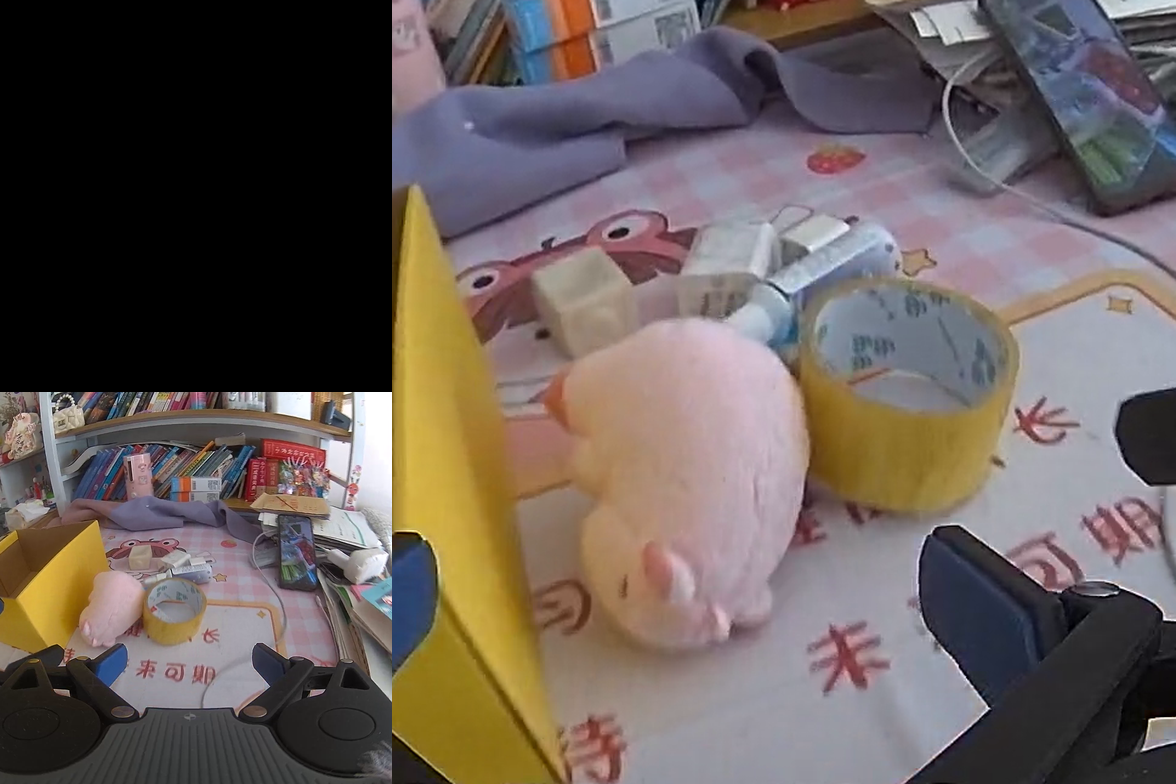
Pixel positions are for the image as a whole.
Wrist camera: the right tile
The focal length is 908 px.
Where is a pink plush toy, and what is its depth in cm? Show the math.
Position in the image: (680, 470)
Opposite edges: (656, 321), (726, 637)
Size in pixels = sqrt((726 - 656)**2 + (637 - 321)**2) = 324 px
True size ~ 10.4 cm
Depth = focal length * true size / size in pixels = 908 * 10.4 / 324 = 29.1 cm
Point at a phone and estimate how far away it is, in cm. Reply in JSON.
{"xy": [1084, 95], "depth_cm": 46.8}
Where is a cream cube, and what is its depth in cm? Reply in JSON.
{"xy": [582, 303], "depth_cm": 43.2}
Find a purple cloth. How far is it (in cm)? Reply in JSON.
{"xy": [558, 129], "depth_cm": 60.5}
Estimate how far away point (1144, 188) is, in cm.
44.1
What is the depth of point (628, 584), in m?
0.265
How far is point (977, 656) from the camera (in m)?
0.118
